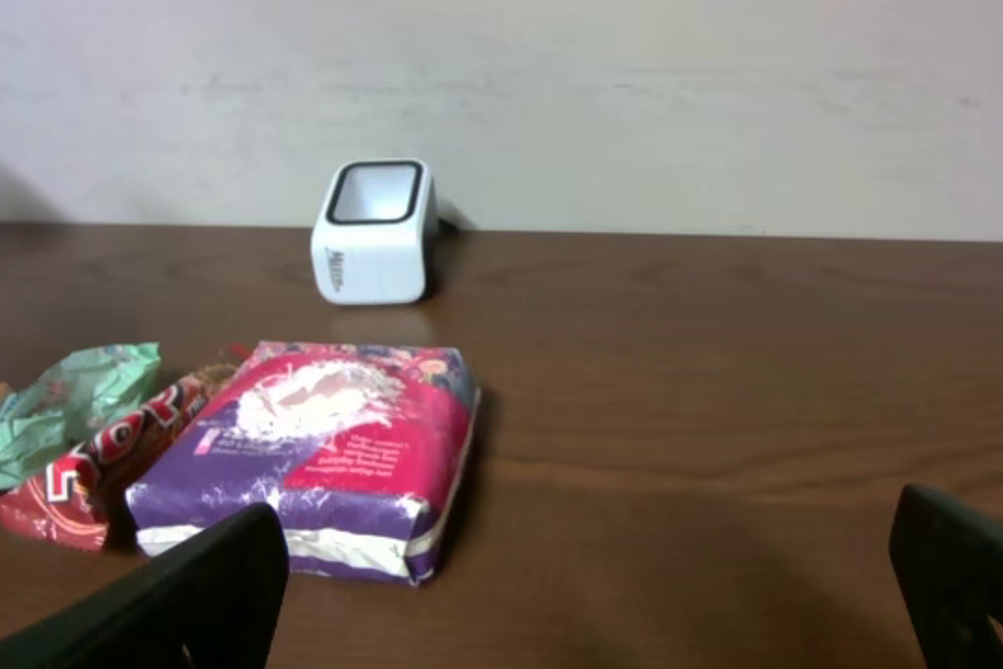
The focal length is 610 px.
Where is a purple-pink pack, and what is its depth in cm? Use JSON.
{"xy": [312, 456], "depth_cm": 26.3}
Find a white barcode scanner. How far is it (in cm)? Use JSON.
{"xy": [374, 229], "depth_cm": 46.9}
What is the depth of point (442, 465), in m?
0.273
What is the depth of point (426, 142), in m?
0.586
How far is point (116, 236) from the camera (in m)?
0.634
